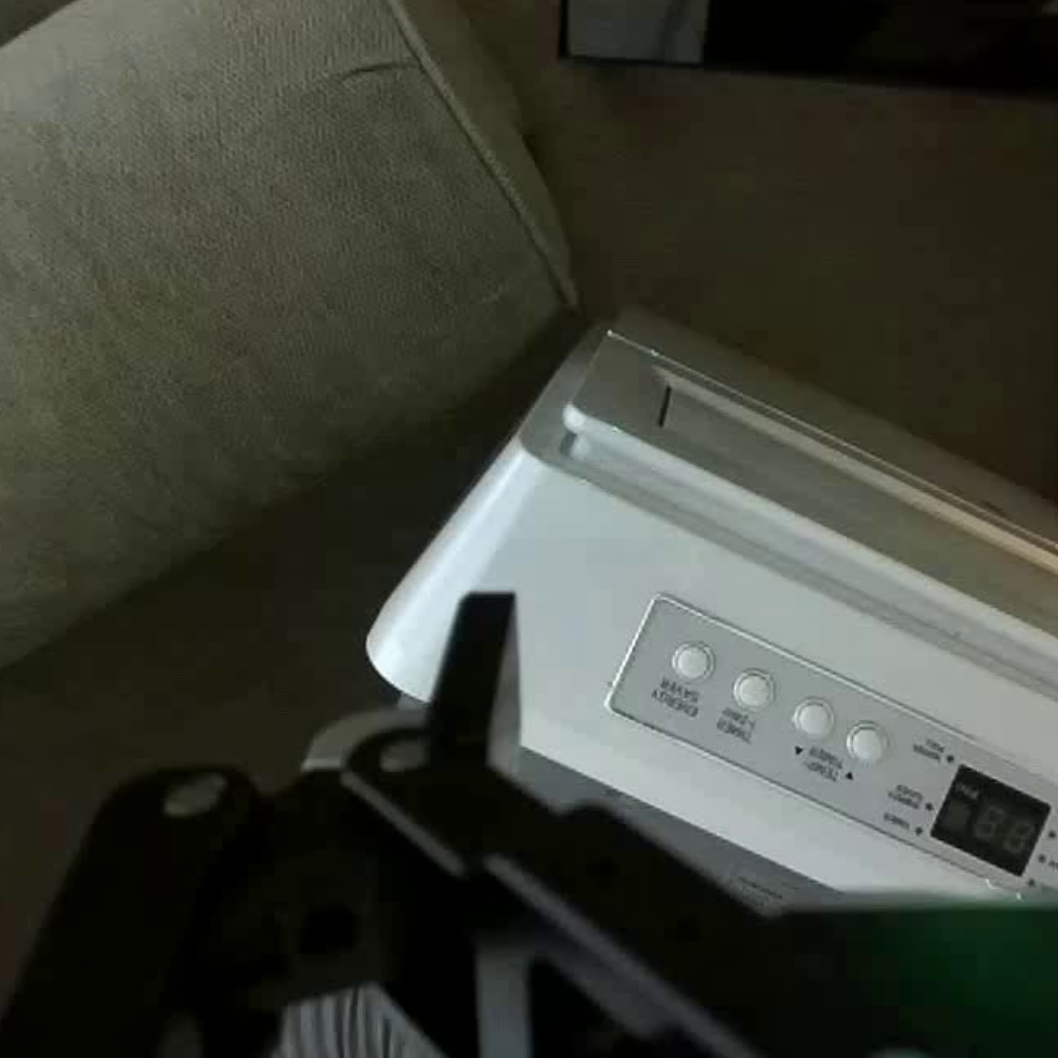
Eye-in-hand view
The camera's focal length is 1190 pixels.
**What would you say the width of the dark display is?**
0.039 meters.

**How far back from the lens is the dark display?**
0.455 meters.

